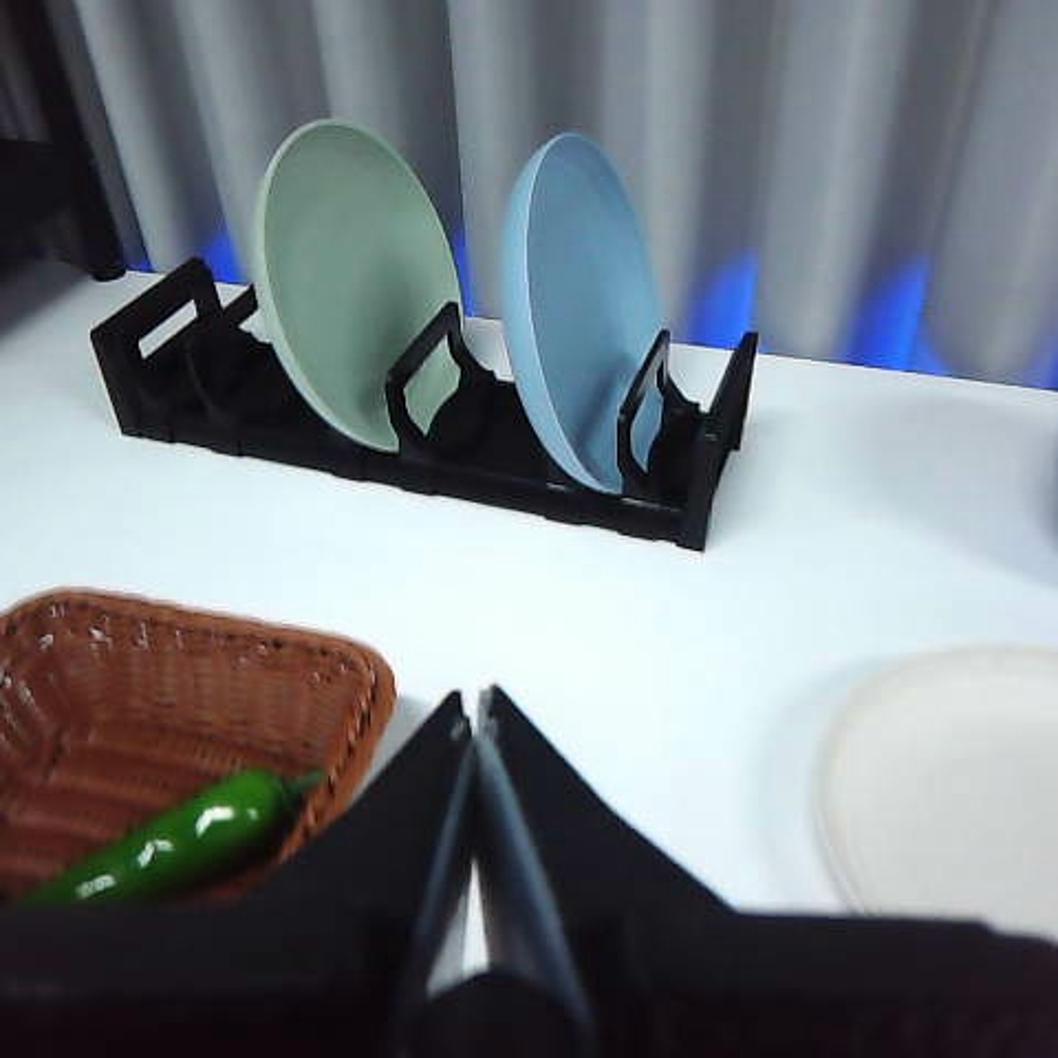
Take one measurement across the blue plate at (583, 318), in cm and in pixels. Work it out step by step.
Physical size ≈ 19.1 cm
Edge pixels: (544, 146), (619, 491)
Size in pixels = √((619 − 544)² + (491 − 146)²) = 353 px
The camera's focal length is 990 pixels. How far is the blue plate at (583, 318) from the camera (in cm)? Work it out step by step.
Depth = focal length × physical size ÷ size in pixels = 990 × 19.1 ÷ 353 = 53.6 cm
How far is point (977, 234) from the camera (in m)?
0.642
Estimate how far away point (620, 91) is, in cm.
65.8
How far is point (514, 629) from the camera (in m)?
0.527
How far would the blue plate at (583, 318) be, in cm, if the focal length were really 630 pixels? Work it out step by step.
Depth = focal length × physical size ÷ size in pixels = 630 × 19.1 ÷ 353 = 34.1 cm
